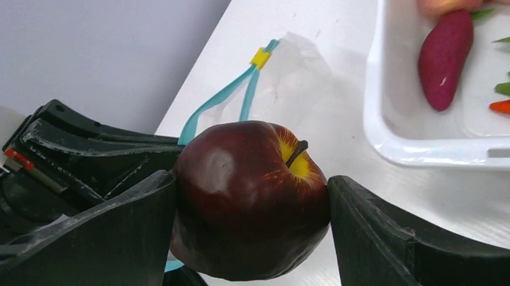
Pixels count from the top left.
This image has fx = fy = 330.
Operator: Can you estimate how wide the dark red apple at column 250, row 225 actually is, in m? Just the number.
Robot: 0.060
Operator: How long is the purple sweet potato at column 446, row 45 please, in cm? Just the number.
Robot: 10.5
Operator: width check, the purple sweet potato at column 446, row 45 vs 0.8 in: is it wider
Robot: yes
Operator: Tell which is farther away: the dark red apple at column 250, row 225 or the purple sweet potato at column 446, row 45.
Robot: purple sweet potato
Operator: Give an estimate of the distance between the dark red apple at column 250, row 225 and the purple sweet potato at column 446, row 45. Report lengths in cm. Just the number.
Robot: 34.4
